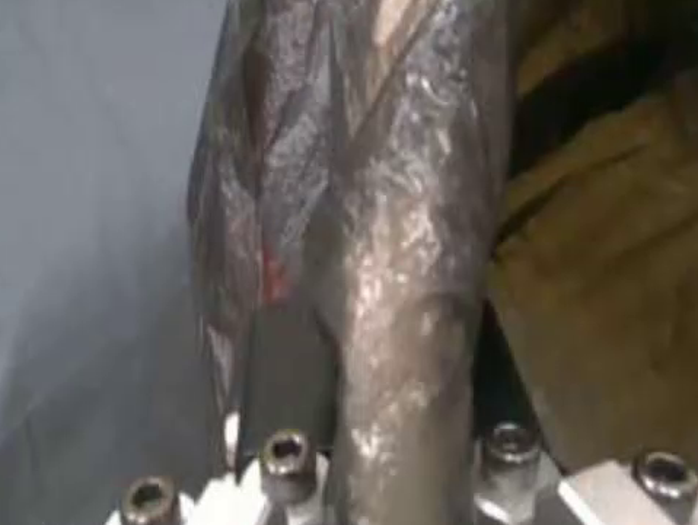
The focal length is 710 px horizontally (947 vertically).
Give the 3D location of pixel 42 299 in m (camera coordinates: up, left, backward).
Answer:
(-0.014, 0.152, -0.342)

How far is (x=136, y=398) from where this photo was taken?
373 mm

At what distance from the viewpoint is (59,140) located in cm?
43.0

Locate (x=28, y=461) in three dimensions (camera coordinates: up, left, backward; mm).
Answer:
(-71, 153, -327)

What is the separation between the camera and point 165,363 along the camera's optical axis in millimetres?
386

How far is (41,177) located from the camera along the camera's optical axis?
40.5 cm

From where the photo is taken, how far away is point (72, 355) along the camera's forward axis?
339mm

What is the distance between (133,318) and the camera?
0.365m

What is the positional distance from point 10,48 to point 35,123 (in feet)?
0.317

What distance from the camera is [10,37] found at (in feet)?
1.705

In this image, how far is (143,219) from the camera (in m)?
0.389

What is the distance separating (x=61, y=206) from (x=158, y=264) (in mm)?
62

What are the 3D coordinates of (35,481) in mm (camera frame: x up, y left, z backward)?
(-79, 151, -330)

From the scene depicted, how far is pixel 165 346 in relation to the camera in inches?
15.10
